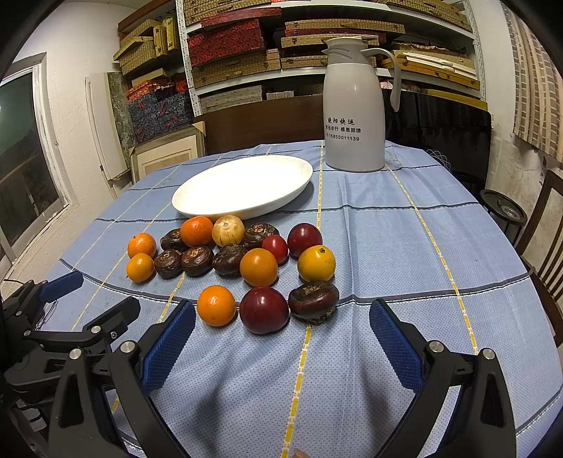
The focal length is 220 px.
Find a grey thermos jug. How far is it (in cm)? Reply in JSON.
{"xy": [353, 105], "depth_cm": 34.2}
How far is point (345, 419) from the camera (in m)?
0.106
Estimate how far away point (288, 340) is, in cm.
16.6
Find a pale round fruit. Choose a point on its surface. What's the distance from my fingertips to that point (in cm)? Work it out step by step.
Where the fingertips would meet: at (284, 299), depth ~ 12.9 cm
Pale round fruit: at (228, 231), depth ~ 25.3 cm
Ahead = object depth - fingertip depth = 25.3 - 12.9 = 12.4 cm
Right of the fingertips ~ -6.7 cm
Down from the fingertips ~ -4.7 cm
Straight-line distance = sqrt(ahead**2 + right**2 + down**2) = sqrt(12.4**2 + (-6.7)**2 + (-4.7)**2) = 14.9 cm
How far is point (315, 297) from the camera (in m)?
0.163
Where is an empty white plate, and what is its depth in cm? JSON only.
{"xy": [243, 186], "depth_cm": 41.3}
